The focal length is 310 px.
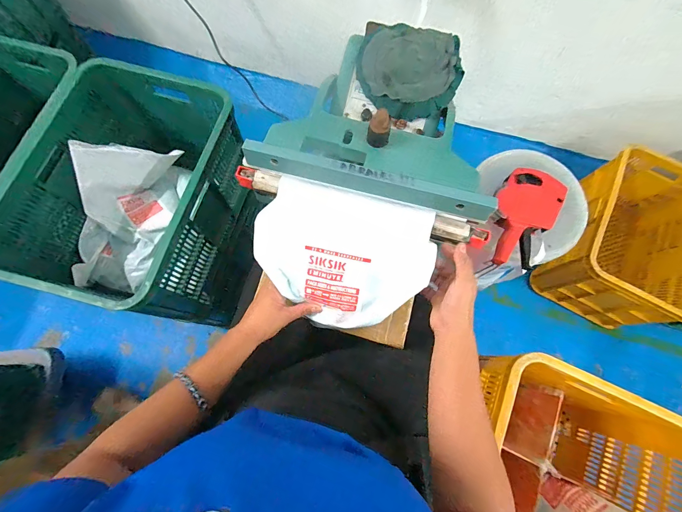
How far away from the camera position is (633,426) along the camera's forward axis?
66.1 centimetres

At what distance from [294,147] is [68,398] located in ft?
3.588

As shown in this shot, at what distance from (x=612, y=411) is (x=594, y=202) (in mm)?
663

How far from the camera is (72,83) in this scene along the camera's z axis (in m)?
0.675

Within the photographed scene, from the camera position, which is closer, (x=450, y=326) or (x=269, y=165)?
(x=450, y=326)

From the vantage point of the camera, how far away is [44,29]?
3.659 ft

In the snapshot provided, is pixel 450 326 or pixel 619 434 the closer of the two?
pixel 450 326

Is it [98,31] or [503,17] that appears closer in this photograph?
[503,17]

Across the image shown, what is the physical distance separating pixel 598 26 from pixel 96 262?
4.991ft

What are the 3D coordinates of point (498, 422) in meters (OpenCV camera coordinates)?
(0.266, 0.281, 0.525)

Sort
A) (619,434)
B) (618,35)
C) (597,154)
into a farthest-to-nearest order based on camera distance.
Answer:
1. (597,154)
2. (618,35)
3. (619,434)

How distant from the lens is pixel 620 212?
1235 millimetres

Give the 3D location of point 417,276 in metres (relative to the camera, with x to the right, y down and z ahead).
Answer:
(0.104, 0.028, 0.422)

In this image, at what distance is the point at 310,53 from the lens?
124.0 cm

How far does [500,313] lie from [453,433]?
1012 mm

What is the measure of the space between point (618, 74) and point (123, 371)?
1853mm

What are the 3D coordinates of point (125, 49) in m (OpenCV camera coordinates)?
(-0.933, -0.895, 1.346)

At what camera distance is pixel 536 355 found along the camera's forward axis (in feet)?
1.823

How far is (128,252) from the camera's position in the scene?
802 millimetres

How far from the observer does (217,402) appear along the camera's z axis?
16.30 inches

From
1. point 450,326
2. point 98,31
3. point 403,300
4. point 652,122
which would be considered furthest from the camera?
point 98,31

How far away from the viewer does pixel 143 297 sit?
0.559m

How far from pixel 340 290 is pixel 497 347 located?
3.403 ft
